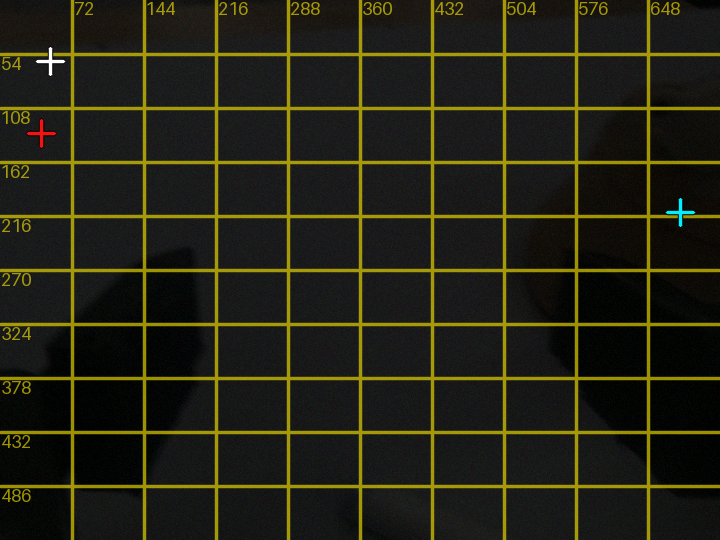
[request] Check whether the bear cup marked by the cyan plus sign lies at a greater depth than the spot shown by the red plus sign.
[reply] Nope.
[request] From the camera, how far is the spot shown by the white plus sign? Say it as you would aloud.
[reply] Twenty-seven centimetres.
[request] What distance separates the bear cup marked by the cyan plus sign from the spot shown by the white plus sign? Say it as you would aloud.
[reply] Thirty-two centimetres.
